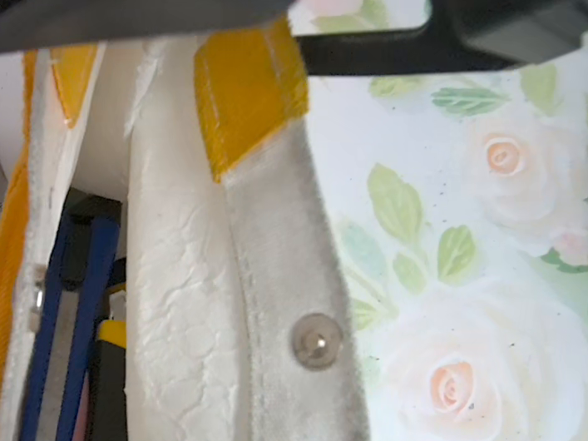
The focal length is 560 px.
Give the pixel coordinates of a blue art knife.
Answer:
(63, 341)

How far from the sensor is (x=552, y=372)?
1.234 feet

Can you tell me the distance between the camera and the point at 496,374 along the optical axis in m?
0.367

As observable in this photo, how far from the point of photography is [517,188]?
0.421 meters

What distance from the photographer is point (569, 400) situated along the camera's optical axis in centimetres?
37.2

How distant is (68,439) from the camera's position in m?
0.229

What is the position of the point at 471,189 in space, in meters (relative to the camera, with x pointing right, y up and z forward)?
(0.104, 0.015, 0.412)

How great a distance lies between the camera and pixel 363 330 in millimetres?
357

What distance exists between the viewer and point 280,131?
0.502ft

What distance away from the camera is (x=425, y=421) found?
1.133 feet

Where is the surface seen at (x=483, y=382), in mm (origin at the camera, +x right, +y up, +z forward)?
(104, -90, 364)
